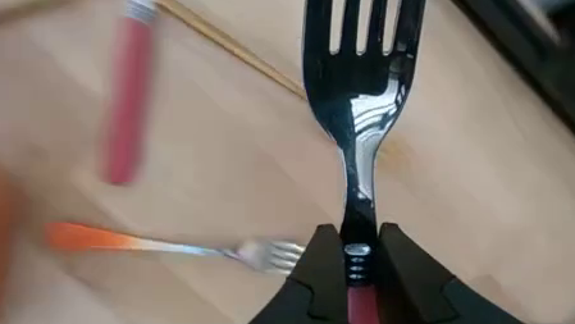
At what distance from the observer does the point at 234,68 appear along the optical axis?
259 millimetres

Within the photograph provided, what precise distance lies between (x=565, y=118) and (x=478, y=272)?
0.114m

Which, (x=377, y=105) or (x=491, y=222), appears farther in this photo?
(x=491, y=222)

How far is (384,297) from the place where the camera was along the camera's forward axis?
91 mm

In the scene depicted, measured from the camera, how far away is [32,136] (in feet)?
0.855

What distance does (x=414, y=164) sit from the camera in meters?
0.261

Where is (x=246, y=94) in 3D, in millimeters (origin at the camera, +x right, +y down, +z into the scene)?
(-24, -41, 260)

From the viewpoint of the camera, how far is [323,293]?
0.231 feet

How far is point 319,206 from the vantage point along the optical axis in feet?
0.863

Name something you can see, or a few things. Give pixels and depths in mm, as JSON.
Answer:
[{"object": "pink-handled fork", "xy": [355, 72], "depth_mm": 101}]

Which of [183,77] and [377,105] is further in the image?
[183,77]

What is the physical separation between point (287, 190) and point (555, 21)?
0.626 feet

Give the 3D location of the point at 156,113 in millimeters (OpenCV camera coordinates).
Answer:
(-78, -29, 260)

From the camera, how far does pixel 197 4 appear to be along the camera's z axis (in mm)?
257

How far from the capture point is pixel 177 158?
0.262m

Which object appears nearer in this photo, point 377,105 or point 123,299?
point 377,105

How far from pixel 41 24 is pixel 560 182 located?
0.335 metres

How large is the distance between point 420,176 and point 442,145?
0.078 feet
